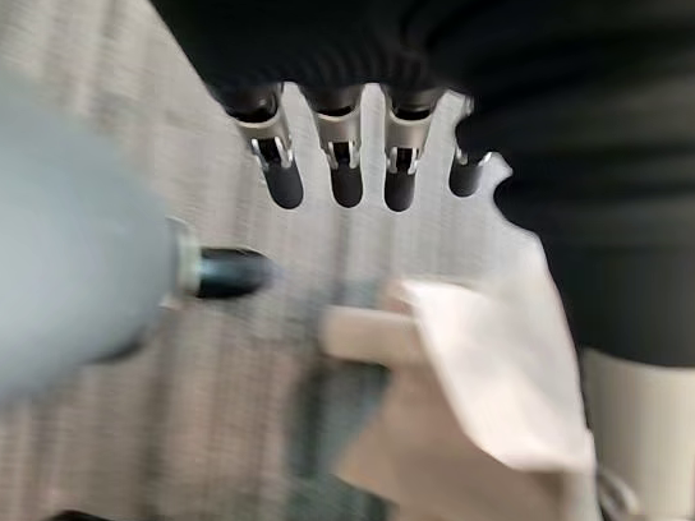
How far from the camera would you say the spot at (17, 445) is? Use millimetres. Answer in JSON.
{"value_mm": 477}
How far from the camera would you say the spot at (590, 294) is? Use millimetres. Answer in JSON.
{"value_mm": 62}
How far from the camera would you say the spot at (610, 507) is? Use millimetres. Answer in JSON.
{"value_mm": 73}
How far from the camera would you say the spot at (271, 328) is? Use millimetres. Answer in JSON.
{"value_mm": 574}
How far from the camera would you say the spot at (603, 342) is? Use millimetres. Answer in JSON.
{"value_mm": 64}
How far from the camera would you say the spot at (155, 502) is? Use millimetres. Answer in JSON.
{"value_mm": 518}
